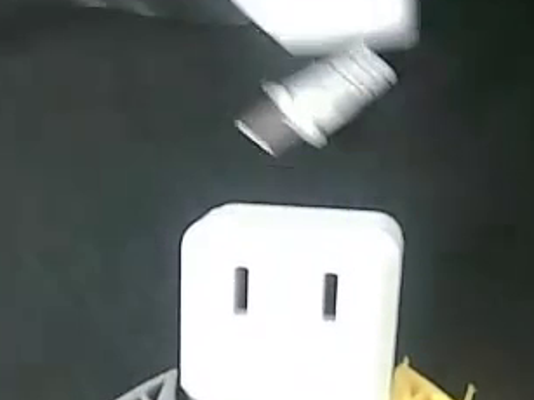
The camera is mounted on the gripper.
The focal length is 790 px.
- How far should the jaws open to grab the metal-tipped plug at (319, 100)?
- about 3cm
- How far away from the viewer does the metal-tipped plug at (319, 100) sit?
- about 29cm
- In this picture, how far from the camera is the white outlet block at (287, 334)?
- about 12cm
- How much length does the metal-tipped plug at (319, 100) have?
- about 5cm
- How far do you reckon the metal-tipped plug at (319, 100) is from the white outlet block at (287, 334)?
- about 19cm
